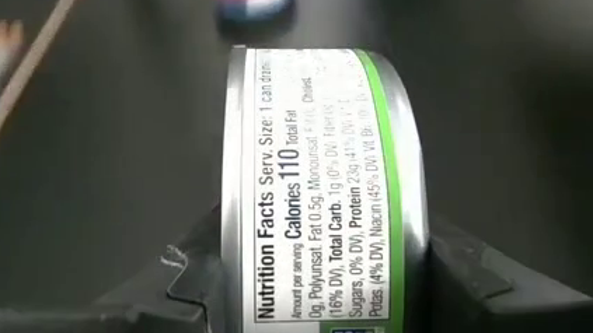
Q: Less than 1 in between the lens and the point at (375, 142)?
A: No
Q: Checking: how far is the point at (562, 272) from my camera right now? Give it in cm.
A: 27.1
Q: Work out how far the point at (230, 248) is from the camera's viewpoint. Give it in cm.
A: 7.4
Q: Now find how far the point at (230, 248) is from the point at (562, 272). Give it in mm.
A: 259
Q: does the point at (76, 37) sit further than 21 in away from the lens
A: No
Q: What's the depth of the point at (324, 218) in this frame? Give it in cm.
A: 7.2
